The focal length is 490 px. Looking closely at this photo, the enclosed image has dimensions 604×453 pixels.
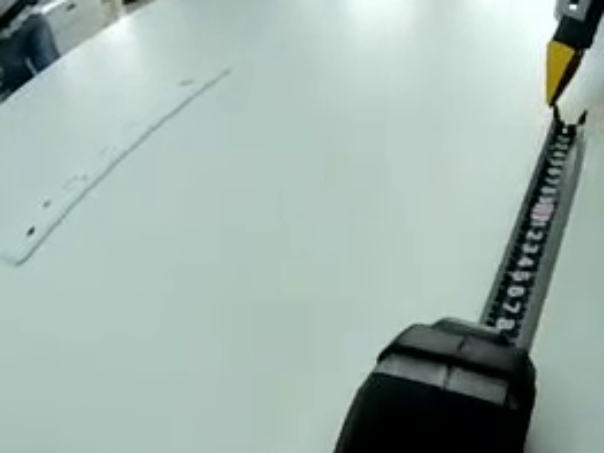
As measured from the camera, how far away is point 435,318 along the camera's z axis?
223 millimetres

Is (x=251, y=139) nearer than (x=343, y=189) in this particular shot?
No

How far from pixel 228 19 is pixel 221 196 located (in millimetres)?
510

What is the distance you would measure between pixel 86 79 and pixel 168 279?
1.896 ft

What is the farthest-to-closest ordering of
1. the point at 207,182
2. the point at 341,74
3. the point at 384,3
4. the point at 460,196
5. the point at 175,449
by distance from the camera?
1. the point at 384,3
2. the point at 341,74
3. the point at 207,182
4. the point at 460,196
5. the point at 175,449

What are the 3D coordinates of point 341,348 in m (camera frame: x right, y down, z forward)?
(0.018, 0.057, 0.223)

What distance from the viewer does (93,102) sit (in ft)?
1.974

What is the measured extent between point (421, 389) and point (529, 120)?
0.304 m

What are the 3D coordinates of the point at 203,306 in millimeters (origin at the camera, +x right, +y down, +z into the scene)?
(-56, 42, 266)

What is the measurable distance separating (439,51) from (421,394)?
444mm

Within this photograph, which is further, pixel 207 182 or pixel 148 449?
pixel 207 182

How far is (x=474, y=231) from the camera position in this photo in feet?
0.857

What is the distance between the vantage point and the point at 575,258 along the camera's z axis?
0.758 feet

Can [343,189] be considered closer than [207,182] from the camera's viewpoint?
Yes

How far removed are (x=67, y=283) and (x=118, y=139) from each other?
202 millimetres

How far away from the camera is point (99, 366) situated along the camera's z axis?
255 mm

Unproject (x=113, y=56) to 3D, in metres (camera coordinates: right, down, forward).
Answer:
(-0.340, -0.304, 0.769)

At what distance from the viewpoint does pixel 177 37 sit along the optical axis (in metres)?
0.726

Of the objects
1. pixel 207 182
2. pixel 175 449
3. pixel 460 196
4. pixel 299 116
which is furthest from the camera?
pixel 299 116

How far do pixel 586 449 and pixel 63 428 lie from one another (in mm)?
263

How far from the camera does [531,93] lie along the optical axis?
377 millimetres

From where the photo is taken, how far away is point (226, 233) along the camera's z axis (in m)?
0.309

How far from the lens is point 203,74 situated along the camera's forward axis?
548mm
